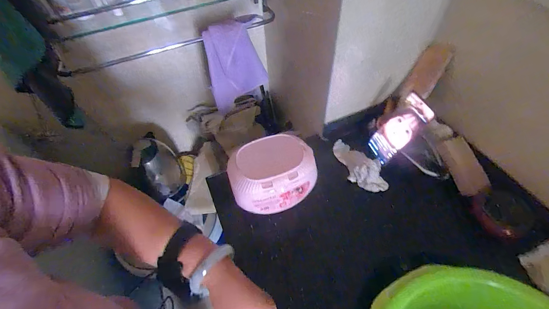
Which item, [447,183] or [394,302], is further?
[447,183]

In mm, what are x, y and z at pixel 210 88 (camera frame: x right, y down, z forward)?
(-195, -201, 791)

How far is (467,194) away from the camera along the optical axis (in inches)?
20.70

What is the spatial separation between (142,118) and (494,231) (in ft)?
3.030

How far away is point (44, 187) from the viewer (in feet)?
0.848

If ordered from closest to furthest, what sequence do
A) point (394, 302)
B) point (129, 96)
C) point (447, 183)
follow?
point (394, 302)
point (447, 183)
point (129, 96)

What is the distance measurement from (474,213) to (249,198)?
443 millimetres

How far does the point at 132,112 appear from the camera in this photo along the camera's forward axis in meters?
0.793

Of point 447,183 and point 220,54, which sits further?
point 220,54

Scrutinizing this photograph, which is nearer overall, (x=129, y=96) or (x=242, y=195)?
(x=242, y=195)

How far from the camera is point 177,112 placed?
836 mm

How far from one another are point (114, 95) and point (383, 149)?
0.742 metres

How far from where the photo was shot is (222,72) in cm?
74.7

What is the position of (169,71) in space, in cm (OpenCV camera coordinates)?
(-29.6, -23.2, 73.1)

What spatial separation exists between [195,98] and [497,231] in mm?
806

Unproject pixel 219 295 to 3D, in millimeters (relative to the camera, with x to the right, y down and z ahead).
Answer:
(-66, 170, 313)

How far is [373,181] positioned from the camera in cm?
55.7

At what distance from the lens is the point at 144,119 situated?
0.820 m

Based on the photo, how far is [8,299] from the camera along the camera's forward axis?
0.178m

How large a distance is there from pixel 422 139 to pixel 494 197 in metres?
0.166

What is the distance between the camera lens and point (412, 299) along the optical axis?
0.429 meters

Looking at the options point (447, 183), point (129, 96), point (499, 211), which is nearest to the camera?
point (499, 211)

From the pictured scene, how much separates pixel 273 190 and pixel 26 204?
318mm
